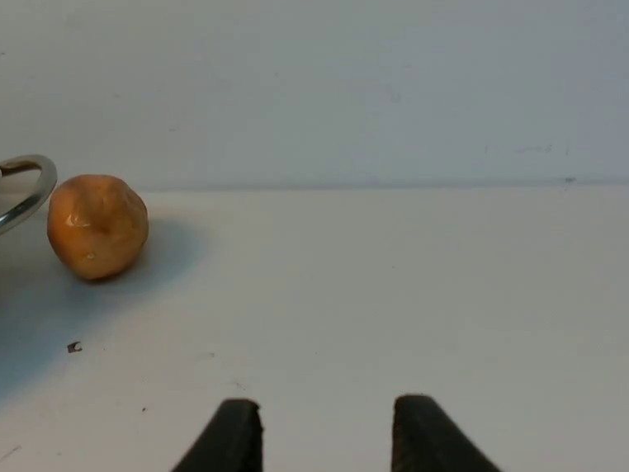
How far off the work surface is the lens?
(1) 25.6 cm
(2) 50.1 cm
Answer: (1) 25.6 cm
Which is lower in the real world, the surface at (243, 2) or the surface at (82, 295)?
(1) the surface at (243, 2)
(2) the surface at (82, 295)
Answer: (2) the surface at (82, 295)
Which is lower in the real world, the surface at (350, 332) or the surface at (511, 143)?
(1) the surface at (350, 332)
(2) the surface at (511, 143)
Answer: (1) the surface at (350, 332)
